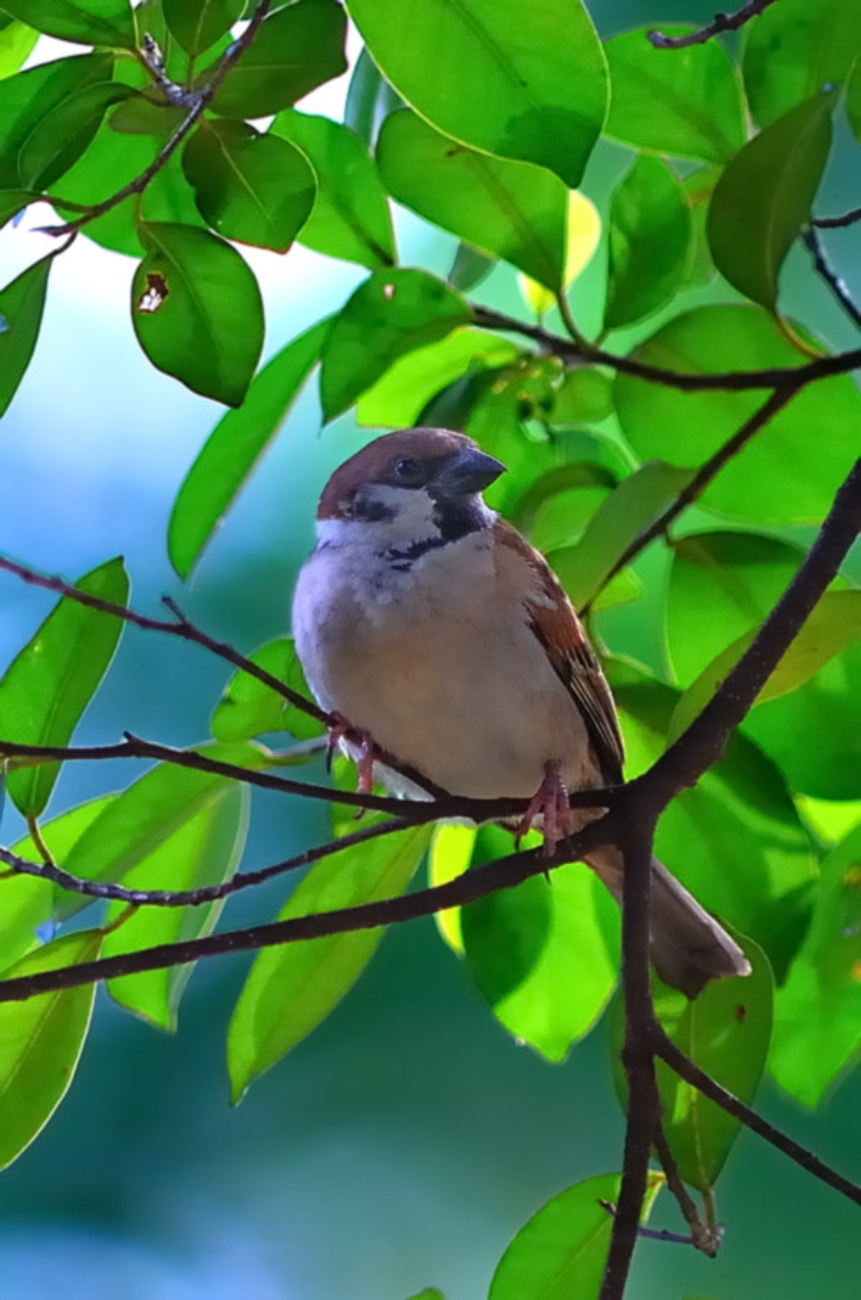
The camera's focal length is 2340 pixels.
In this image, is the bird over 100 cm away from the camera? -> no
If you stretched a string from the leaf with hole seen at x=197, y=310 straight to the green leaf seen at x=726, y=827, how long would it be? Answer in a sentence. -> It's about 14.1 cm.
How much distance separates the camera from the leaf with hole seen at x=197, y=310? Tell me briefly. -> Approximately 42.8 cm.
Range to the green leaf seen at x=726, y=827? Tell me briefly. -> 45.2 cm from the camera.
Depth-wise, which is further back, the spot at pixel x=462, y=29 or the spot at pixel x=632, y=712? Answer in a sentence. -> That's the spot at pixel x=632, y=712.
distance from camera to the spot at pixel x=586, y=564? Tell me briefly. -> Depth: 44.4 cm.
